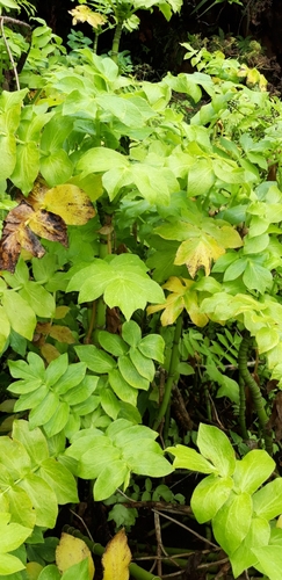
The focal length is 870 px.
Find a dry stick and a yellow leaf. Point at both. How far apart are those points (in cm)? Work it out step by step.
Dry stick: at (189, 530), depth ≈ 177.6 cm
Yellow leaf: at (70, 204), depth ≈ 156.6 cm
Gap in the image plane ≈ 68.4 cm
Depth gap = 177.6 - 156.6 = 21.0 cm
Total distance = sqrt(gap in the image plane^2 + depth gap^2) = sqrt(68.4^2 + 21.0^2) = 71.6 cm
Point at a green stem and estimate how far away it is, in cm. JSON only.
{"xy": [171, 372], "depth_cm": 190.9}
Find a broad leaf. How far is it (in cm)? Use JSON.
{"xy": [216, 449], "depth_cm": 145.8}
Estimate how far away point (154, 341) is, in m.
1.70
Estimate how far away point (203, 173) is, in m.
1.64
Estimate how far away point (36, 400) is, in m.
1.59
